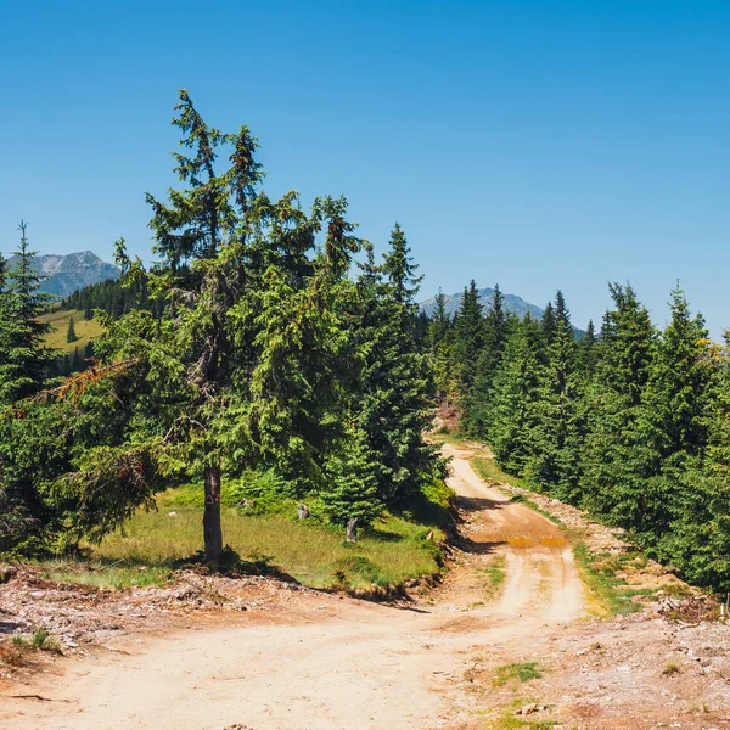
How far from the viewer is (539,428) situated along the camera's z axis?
5581cm

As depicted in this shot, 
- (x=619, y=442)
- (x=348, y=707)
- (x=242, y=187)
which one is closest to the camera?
(x=348, y=707)

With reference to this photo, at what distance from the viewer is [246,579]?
18.4 meters

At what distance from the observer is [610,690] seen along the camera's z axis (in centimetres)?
998

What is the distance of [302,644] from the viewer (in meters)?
14.1

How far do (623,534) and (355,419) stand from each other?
16.5 metres

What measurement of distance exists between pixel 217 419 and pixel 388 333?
1981 centimetres

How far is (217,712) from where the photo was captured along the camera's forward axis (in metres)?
9.69

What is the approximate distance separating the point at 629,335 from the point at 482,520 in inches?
666

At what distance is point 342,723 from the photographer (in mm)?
9586

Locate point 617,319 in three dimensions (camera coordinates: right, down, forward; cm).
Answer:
(1764, -319, 4325)

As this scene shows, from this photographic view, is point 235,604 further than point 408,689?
Yes

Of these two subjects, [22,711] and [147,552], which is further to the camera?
[147,552]

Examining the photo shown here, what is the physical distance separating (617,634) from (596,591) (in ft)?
49.9

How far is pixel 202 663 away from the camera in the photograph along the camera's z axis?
12.0 m

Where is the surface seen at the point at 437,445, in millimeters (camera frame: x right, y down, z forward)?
(4393, 4910, 37562)

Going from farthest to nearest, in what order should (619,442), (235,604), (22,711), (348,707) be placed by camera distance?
(619,442), (235,604), (348,707), (22,711)

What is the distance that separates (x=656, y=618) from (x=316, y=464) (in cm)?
1031

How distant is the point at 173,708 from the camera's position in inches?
381

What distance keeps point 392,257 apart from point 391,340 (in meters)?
8.82

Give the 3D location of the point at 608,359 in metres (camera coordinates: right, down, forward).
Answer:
(16.58, -0.37, 42.06)

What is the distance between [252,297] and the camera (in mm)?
18875

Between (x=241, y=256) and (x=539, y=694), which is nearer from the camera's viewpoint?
(x=539, y=694)
